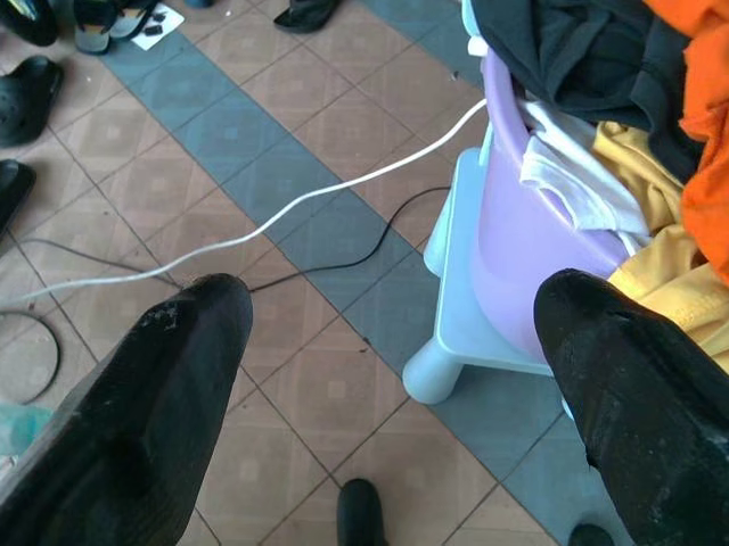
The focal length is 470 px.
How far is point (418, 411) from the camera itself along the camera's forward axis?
79.3cm

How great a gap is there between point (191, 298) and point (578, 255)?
22.5 cm

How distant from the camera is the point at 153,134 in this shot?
1.00 metres

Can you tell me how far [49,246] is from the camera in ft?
3.04

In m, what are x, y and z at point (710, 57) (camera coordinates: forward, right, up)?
(0.194, 0.146, 0.093)

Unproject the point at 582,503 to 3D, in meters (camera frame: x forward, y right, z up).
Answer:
(0.733, 0.346, -0.368)

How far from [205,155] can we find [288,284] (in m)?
0.35

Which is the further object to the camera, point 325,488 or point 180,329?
point 325,488

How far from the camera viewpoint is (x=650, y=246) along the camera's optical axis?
8.74 inches

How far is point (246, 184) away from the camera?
951mm

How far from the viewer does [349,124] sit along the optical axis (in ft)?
3.24

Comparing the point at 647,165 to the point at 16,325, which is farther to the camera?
the point at 16,325

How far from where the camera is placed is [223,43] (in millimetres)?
1073

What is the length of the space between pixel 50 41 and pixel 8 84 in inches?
6.20

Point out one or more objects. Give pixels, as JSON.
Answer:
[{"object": "lavender laundry basket", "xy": [501, 229]}]

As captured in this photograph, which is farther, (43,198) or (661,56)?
(43,198)

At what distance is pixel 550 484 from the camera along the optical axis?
0.74 metres

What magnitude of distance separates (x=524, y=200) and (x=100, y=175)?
0.98 m
